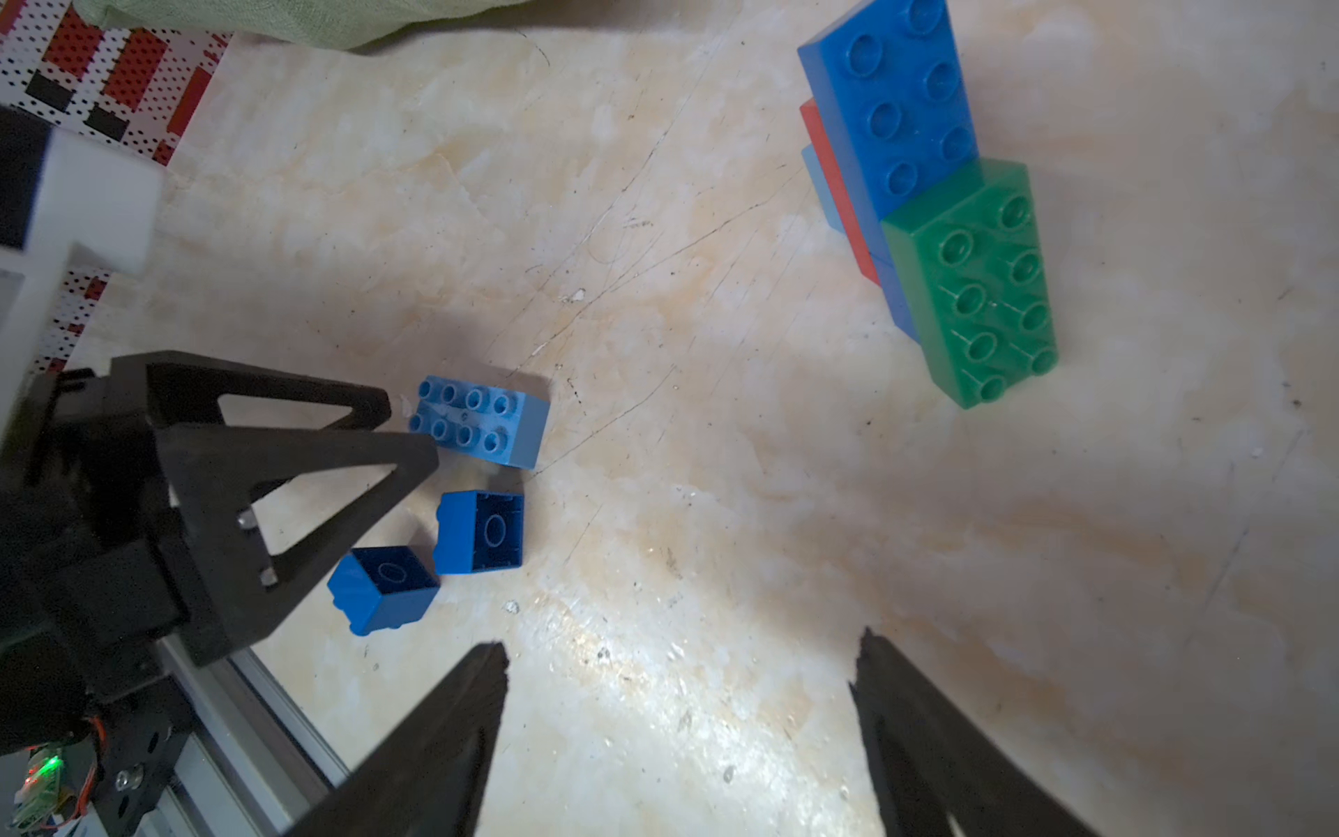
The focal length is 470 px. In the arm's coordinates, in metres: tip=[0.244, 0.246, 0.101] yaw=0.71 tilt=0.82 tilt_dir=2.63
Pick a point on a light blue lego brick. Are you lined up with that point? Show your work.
Light blue lego brick: pixel (485, 423)
Going straight down, the gripper lands at: (761, 625)
Error right in the picture ~ -0.122 m
Error up in the picture ~ 0.079 m
Picture right, in the arm's axes = (cos(yaw), sin(yaw)) = (cos(0.71), sin(0.71)) = (0.758, 0.652)
Picture up, in the arm's axes = (-sin(yaw), cos(yaw)) = (-0.652, 0.758)
Move = error right * picture right + error up * picture up = -0.122 * (0.758, 0.652) + 0.079 * (-0.652, 0.758) = (-0.144, -0.020) m
Goal = tip + move = (0.244, 0.246) + (-0.144, -0.020) = (0.100, 0.226) m
Length of the move = sqrt((-0.144)**2 + (-0.020)**2) = 0.145 m
Lined up (within 0.02 m)? 0.145 >= 0.02, so no
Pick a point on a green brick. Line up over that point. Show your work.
Green brick: pixel (964, 245)
Going straight down, the gripper lands at: (761, 625)
Error right in the picture ~ 0.073 m
Error up in the picture ~ 0.100 m
Picture right, in the arm's axes = (cos(yaw), sin(yaw)) = (cos(0.71), sin(0.71)) = (0.758, 0.652)
Picture up, in the arm's axes = (-sin(yaw), cos(yaw)) = (-0.652, 0.758)
Move = error right * picture right + error up * picture up = 0.073 * (0.758, 0.652) + 0.100 * (-0.652, 0.758) = (-0.010, 0.123) m
Goal = tip + move = (0.244, 0.246) + (-0.010, 0.123) = (0.234, 0.369) m
Length of the move = sqrt((-0.010)**2 + 0.123**2) = 0.123 m
Lined up before the move (within 0.02 m)? 0.123 >= 0.02, so no
